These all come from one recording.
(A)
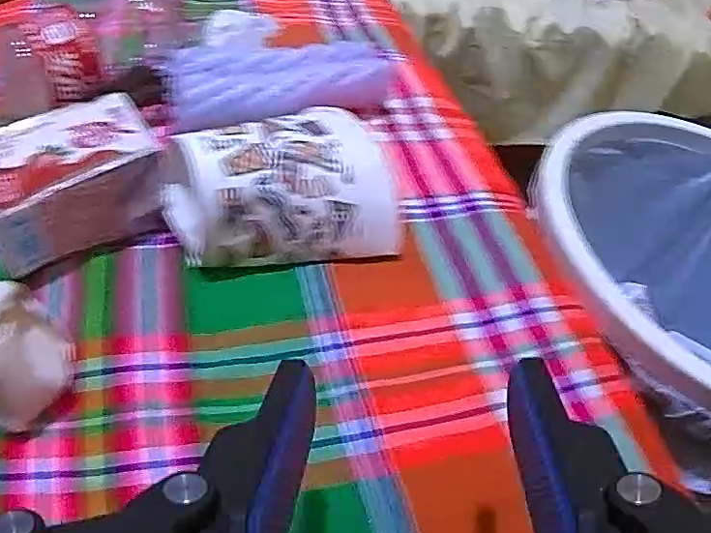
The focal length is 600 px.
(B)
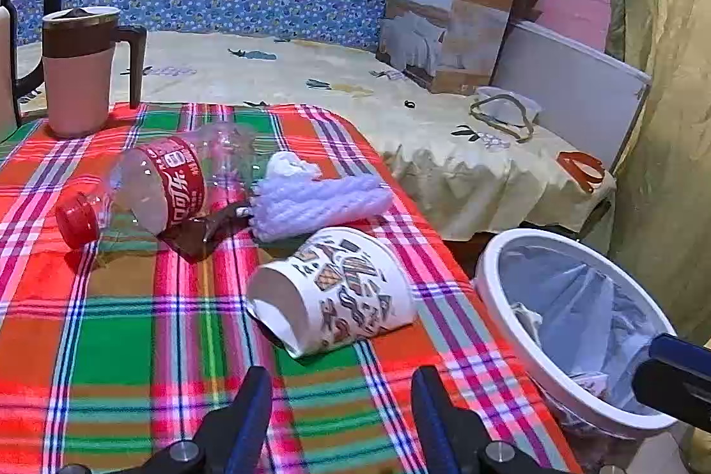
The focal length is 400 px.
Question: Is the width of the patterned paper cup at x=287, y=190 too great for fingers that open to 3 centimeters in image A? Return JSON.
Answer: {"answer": true}

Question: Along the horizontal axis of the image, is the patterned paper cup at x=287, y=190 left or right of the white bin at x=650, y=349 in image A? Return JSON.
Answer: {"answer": "left"}

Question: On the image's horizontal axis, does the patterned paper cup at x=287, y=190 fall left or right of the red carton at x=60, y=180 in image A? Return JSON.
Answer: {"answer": "right"}

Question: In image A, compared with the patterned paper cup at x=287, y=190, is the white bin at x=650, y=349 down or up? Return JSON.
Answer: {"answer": "down"}

